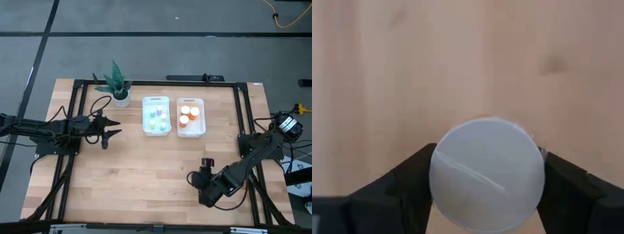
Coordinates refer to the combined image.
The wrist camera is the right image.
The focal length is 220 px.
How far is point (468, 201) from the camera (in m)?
0.080
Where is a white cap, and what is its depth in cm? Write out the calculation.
Position in the image: (440, 177)
Edge pixels: (429, 175), (544, 175)
Size in pixels = 544 - 429 = 115 px
Physical size ≈ 4.2 cm
Distance from the camera = focal length · physical size / size in pixels = 220 · 4.2 / 115 = 8.0 cm
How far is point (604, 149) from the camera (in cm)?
17.0
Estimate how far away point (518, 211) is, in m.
0.079
